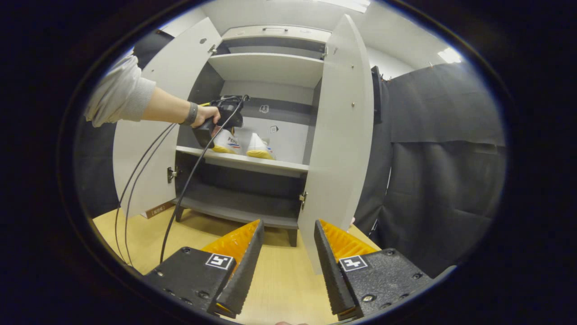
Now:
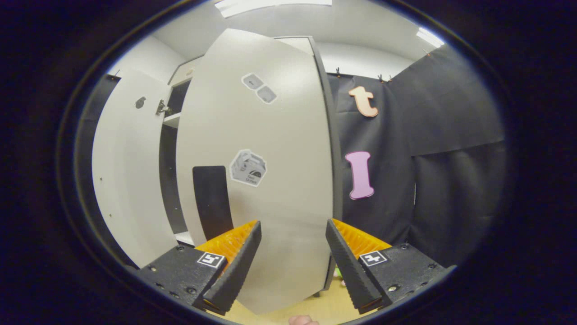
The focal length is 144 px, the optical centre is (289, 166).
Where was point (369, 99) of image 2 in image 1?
hidden
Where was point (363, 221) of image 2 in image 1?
hidden
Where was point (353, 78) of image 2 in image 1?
hidden
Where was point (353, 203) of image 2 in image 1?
hidden
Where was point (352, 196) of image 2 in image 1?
hidden
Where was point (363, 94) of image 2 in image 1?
hidden
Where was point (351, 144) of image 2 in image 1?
hidden
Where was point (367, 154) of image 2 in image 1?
hidden
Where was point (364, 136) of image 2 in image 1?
hidden
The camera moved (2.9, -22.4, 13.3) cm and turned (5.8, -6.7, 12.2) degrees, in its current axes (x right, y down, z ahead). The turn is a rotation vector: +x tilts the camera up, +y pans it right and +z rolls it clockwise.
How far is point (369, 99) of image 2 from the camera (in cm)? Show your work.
Match in image 1: hidden, so can't triangulate
Depth by eye ≈ 80.8 cm
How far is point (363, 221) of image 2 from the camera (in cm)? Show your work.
Match in image 1: hidden, so can't triangulate
Depth by eye ≈ 74.9 cm
